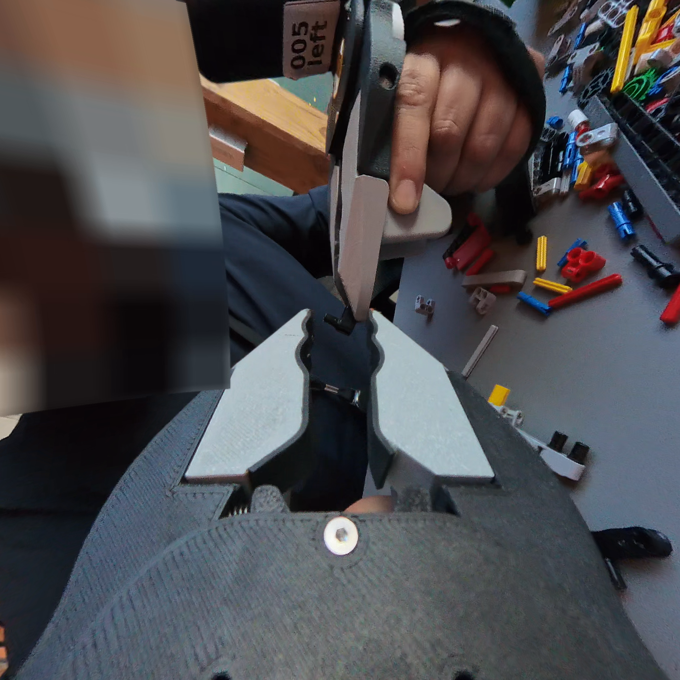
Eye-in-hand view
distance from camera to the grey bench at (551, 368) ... 147 millimetres
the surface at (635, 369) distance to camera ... 116 millimetres
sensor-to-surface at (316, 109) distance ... 866 millimetres
